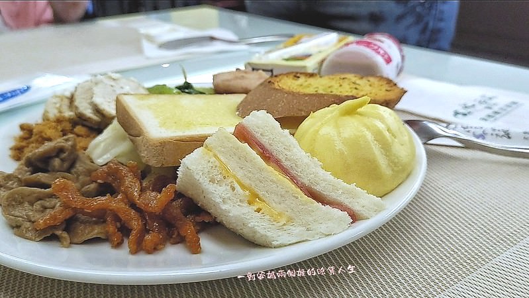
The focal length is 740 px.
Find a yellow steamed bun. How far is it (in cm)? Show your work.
Position in the image: (360, 144)
Opposite edges: (304, 120), (413, 165)
Size in pixels = √((413 − 304)² + (165 − 120)²) = 118 px
Real size ≈ 6.0 cm
Depth = focal length × real size ÷ size in pixels = 740 × 6.0 ÷ 118 = 37.6 cm
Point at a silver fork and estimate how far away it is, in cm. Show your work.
Position in the image: (210, 38)
Opposite edges: (158, 46), (293, 35)
Size in pixels = √((293 − 158)² + (46 − 35)²) = 135 px
Real size ≈ 13.1 cm
Depth = focal length × real size ÷ size in pixels = 740 × 13.1 ÷ 135 = 71.8 cm
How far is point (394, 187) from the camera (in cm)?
37.9
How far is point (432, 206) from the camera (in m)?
0.395
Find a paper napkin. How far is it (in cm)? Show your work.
Position in the image: (177, 32)
Opposite edges: (102, 22), (247, 48)
Size in pixels = √((247 − 102)² + (48 − 22)²) = 147 px
Real size ≈ 14.6 cm
Depth = focal length × real size ÷ size in pixels = 740 × 14.6 ÷ 147 = 73.5 cm
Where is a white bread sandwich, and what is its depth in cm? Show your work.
Position in the image: (270, 186)
Opposite edges: (185, 158), (371, 216)
Size in pixels = √((371 − 185)² + (216 − 158)²) = 195 px
Real size ≈ 9.2 cm
Depth = focal length × real size ÷ size in pixels = 740 × 9.2 ÷ 195 = 34.9 cm
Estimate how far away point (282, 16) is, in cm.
89.9
